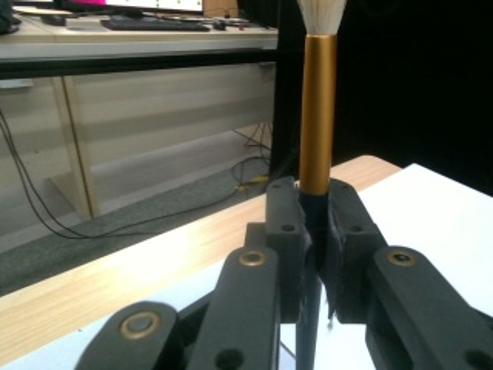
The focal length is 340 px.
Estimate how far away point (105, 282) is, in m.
0.358
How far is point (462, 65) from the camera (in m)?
1.059
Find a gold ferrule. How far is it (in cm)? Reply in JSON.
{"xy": [319, 70], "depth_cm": 8.4}
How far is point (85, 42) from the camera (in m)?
1.093
